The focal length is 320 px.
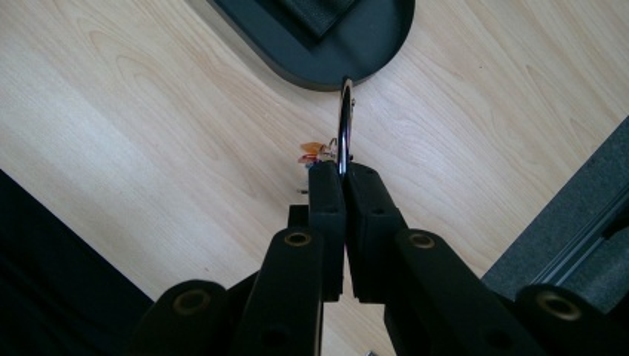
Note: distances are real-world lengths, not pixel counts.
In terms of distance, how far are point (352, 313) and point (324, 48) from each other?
0.261m

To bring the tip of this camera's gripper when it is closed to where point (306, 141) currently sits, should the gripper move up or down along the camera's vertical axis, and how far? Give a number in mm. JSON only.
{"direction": "up", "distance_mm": 41}

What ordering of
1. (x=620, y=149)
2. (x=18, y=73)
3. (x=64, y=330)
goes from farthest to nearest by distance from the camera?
(x=620, y=149) > (x=64, y=330) > (x=18, y=73)

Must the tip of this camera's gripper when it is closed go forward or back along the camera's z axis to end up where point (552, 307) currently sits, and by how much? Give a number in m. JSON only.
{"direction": "back", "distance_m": 0.056}

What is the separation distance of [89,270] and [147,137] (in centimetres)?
13.5

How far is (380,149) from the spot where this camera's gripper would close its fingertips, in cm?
21.7

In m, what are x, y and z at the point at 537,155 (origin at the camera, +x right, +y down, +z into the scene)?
(0.238, -0.024, 0.340)

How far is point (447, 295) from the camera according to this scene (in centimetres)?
5.6

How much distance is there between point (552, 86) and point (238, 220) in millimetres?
354

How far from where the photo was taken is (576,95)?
1.126ft

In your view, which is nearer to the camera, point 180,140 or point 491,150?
point 180,140

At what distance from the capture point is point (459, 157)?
32.9 cm

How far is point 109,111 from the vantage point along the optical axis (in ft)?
0.938

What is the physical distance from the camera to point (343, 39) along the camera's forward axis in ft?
1.007

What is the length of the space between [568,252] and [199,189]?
4.601 ft

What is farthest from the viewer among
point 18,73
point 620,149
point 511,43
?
point 620,149

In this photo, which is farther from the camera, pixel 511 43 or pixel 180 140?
pixel 511 43

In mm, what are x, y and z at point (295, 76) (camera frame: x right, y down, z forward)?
(-16, -88, 279)

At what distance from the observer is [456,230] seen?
33.2 centimetres

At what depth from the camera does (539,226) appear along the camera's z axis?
117.0 cm

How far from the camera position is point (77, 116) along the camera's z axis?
0.928ft

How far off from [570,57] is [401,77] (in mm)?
190

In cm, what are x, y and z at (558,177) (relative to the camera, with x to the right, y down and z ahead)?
(26.4, -0.1, 34.5)

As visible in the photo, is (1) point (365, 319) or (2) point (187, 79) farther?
(1) point (365, 319)

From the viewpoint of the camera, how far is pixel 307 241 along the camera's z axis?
0.073 m

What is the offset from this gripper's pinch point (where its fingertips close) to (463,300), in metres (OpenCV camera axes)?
(0.017, 0.014, -0.058)

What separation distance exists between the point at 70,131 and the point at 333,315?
0.970ft
